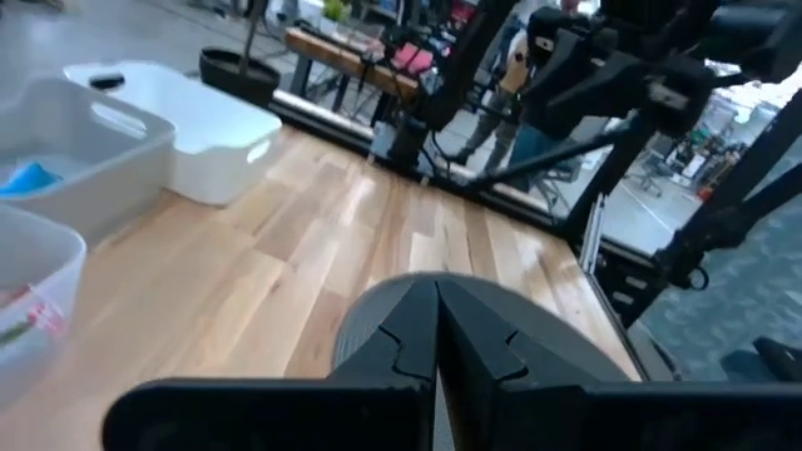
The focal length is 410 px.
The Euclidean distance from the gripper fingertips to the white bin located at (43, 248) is twenty-seven centimetres.
